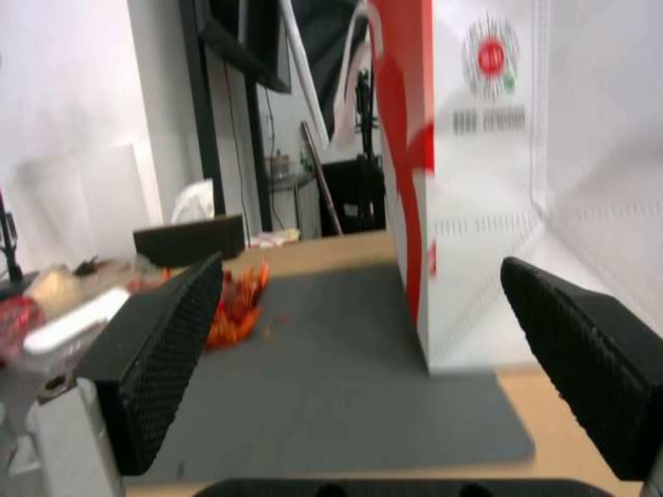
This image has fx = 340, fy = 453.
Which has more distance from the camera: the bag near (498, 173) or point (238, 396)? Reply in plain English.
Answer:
In this photo, of point (238, 396) and the bag near (498, 173), the more distant one is point (238, 396).
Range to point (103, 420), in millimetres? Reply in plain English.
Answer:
Point (103, 420) sits 66mm from the camera.
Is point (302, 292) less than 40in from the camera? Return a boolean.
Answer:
true
